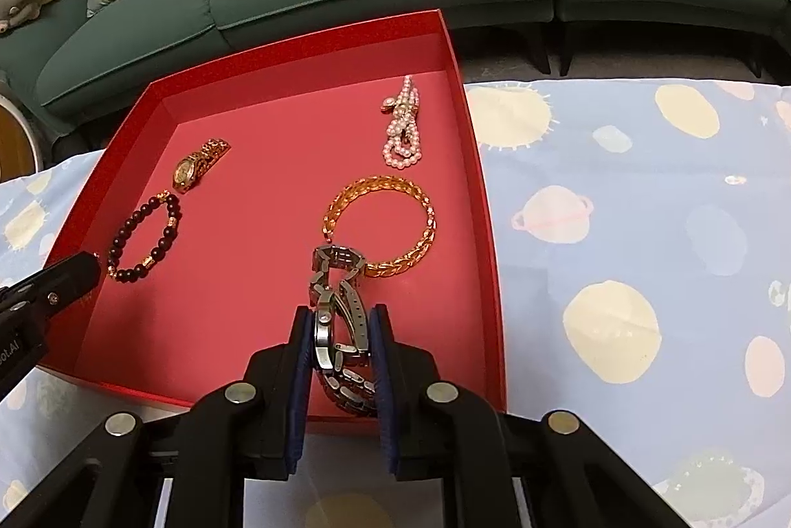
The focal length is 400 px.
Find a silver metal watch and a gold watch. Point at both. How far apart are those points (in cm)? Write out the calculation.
Silver metal watch: pixel (340, 304), depth ≈ 13.0 cm
Gold watch: pixel (195, 165), depth ≈ 26.3 cm
Offset in the image plane ≈ 11.9 cm
Depth offset = 26.3 - 13.0 = 13.3 cm
Distance = sqrt(offset in the image plane^2 + depth offset^2) = sqrt(11.9^2 + 13.3^2) = 17.8 cm
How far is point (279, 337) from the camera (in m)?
0.179
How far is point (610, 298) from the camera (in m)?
0.140
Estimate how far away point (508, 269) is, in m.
0.165
